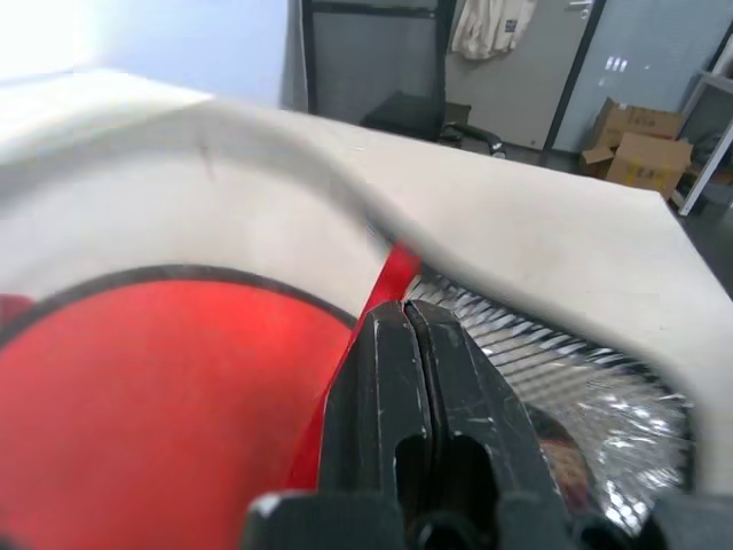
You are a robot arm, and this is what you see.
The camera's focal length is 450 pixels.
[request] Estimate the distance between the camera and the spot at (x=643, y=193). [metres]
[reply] 0.530 metres
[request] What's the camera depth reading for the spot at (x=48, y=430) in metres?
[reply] 0.176 metres
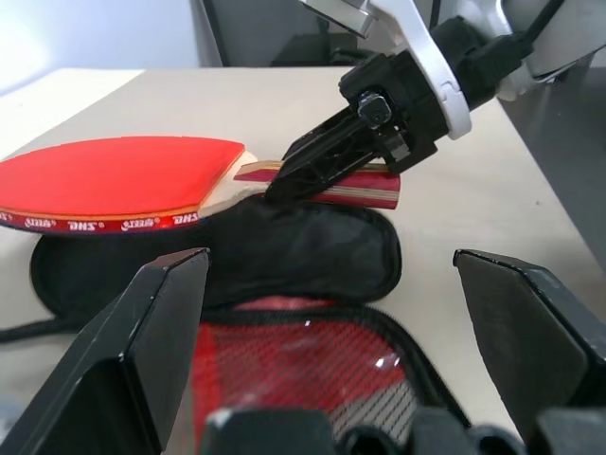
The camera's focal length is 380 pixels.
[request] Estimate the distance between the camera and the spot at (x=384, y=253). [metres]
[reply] 0.268 metres
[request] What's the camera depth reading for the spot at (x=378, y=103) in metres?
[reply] 0.176 metres
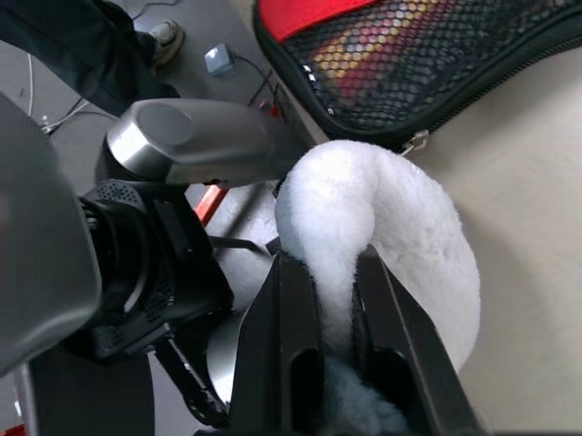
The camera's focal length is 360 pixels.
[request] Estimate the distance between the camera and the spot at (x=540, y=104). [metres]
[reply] 0.164 metres
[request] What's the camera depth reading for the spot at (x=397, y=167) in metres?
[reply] 0.101 metres
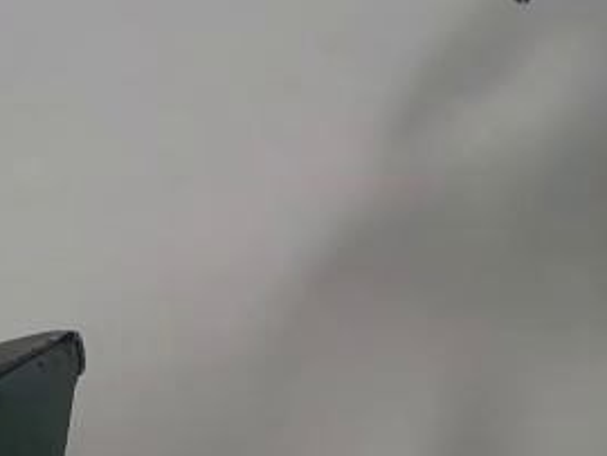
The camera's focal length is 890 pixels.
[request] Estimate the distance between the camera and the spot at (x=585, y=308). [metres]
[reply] 0.190 metres
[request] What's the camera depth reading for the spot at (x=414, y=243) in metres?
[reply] 0.209 metres
